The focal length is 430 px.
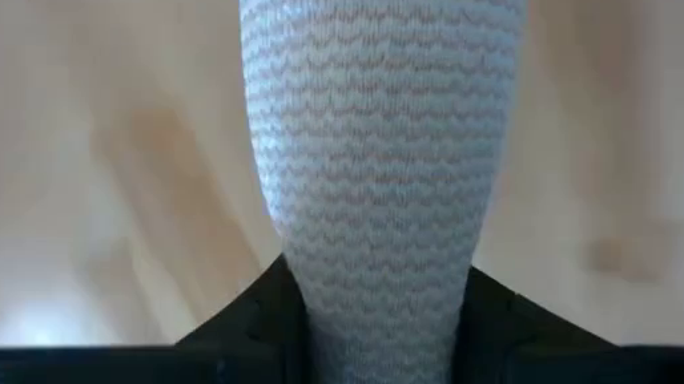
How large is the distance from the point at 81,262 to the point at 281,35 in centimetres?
18.0

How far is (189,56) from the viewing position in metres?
0.160

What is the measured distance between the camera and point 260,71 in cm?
7.1

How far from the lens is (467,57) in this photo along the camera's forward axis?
0.065 meters

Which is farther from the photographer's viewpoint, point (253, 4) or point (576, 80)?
point (576, 80)

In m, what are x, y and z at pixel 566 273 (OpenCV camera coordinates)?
(0.099, 0.036, 0.193)

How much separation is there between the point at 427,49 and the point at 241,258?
152mm

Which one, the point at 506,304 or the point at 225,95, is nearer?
the point at 506,304

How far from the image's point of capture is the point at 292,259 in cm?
7.7

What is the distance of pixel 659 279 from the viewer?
19.4 centimetres

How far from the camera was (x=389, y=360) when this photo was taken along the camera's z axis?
0.074 metres

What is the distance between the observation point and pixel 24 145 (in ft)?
0.569

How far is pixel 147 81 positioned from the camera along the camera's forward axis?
0.164 meters

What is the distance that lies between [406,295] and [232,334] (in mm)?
28

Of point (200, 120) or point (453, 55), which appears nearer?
point (453, 55)

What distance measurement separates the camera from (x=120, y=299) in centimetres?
20.2

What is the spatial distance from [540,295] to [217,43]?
175 mm

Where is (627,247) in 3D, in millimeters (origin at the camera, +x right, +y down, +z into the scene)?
(122, 24, 188)

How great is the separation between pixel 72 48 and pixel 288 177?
13.9cm

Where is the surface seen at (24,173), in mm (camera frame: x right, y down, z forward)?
(-136, -8, 178)

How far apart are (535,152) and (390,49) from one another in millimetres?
133
